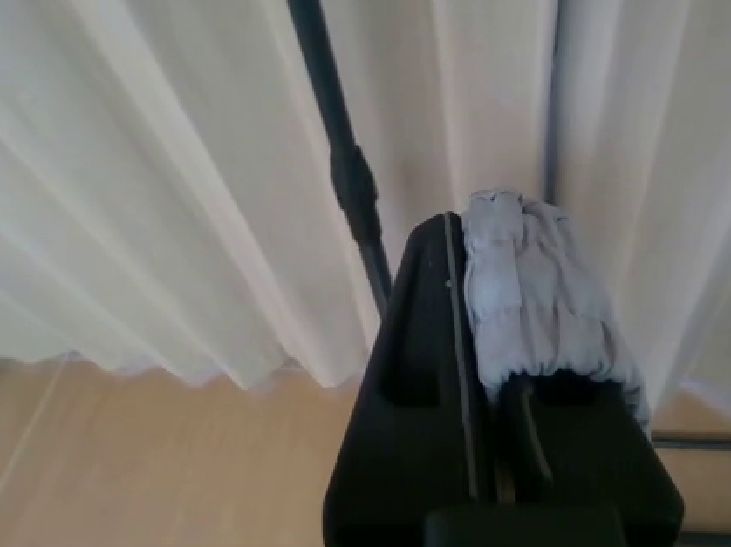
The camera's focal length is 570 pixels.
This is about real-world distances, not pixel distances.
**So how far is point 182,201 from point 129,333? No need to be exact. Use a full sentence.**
In the real scene, point 182,201 and point 129,333 are separated by 16 inches, point to point.

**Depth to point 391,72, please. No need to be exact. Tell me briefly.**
Point 391,72 appears at a camera distance of 24 inches.

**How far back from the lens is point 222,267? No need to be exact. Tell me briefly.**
The camera sees point 222,267 at a depth of 39 inches.

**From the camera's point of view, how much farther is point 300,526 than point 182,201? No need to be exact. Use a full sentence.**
The depth of point 300,526 minus the depth of point 182,201 comes out to 10 inches.

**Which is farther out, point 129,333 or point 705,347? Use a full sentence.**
Of point 129,333 and point 705,347, the camera is farther from point 129,333.

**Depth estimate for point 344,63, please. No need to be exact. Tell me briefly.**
Point 344,63 sits 23 inches from the camera.

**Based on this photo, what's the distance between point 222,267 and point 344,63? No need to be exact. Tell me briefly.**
The estimated distance from point 344,63 to point 222,267 is 20 inches.

